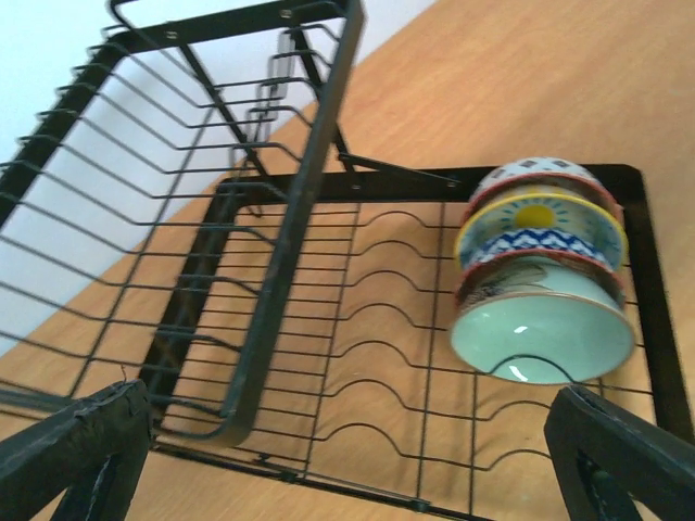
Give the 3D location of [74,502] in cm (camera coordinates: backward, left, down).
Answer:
(-7.9, 5.0, 4.6)

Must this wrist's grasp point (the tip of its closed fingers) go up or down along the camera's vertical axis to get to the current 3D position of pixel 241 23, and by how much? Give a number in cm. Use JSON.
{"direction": "up", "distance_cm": 19.8}

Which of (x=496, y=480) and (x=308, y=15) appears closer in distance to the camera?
(x=308, y=15)

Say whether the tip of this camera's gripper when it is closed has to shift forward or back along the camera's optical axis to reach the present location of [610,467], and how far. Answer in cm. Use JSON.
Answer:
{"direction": "back", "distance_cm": 2.3}

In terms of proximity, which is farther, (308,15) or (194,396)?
(194,396)

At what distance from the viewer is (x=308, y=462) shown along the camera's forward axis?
353 mm

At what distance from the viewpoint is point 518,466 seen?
1.052ft

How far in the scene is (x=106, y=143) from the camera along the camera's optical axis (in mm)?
459

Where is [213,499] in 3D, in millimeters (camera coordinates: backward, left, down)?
(-366, 114, 211)

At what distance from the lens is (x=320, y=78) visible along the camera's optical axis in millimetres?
330

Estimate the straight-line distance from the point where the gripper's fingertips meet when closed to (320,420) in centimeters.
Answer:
30.3

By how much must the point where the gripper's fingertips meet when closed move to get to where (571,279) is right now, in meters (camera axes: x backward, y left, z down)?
(-0.172, -0.143, -0.020)

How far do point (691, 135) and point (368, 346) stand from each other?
0.389m

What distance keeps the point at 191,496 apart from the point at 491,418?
26.8cm

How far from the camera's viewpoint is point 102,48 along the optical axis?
0.317 meters

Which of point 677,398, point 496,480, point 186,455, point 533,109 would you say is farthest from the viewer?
point 533,109

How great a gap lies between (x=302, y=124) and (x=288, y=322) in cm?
30.0

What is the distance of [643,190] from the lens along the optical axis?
1.103ft

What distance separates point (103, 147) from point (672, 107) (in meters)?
0.613

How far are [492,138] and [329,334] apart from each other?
0.293 m

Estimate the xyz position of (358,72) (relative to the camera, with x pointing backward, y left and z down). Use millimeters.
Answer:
(-620, -22, -271)

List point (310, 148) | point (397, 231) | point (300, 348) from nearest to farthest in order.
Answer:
point (310, 148)
point (300, 348)
point (397, 231)

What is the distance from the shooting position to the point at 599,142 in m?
0.449

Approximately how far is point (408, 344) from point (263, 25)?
0.934 feet

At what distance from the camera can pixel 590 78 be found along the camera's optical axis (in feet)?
1.634

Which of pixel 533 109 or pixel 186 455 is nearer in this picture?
pixel 186 455

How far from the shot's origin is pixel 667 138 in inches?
16.97
